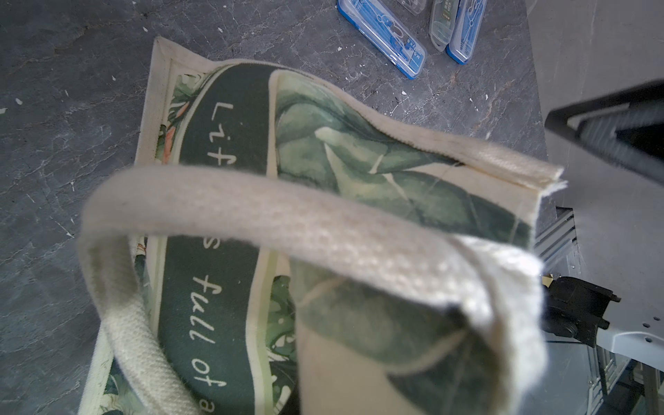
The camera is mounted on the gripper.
The surface at (x=512, y=90) has a depth from the camera of 19.0 inches.
The surface at (x=378, y=31) has a depth from the camera of 13.3 inches.
The surface at (x=452, y=51) has a depth from the camera of 16.1 inches.
The surface at (x=481, y=32) has a depth from the camera of 17.4 inches.
The surface at (x=83, y=84) has a depth from the camera of 8.8 inches.
The surface at (x=114, y=87) has a depth from the camera of 9.1 inches.
Measured from the camera, the surface at (x=577, y=132) is 6.5 inches away.
